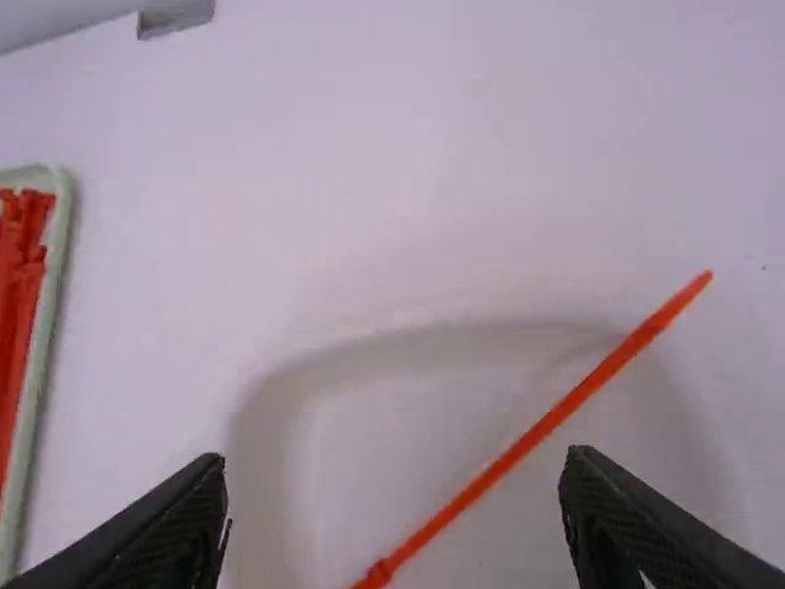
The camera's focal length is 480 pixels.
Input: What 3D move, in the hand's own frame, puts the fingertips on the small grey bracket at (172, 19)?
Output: 16.6 centimeters to the left, 10.6 centimeters up, 33.6 centimeters forward.
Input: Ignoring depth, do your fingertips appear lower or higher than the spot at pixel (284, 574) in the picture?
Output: Higher.
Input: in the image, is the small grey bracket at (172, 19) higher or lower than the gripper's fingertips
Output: Higher.
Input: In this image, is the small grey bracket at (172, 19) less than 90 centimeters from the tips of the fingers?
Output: Yes.
